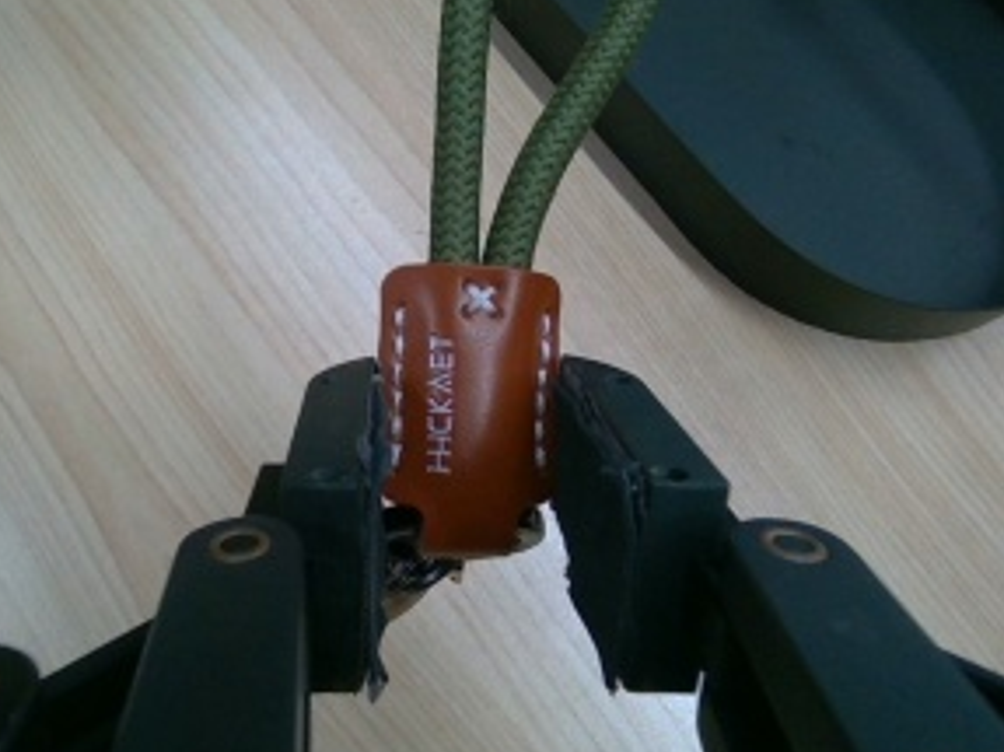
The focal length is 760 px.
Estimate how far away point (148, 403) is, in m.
0.218
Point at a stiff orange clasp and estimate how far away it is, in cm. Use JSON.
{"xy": [470, 316], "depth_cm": 9.7}
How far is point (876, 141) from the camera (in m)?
0.250
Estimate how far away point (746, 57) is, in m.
0.257
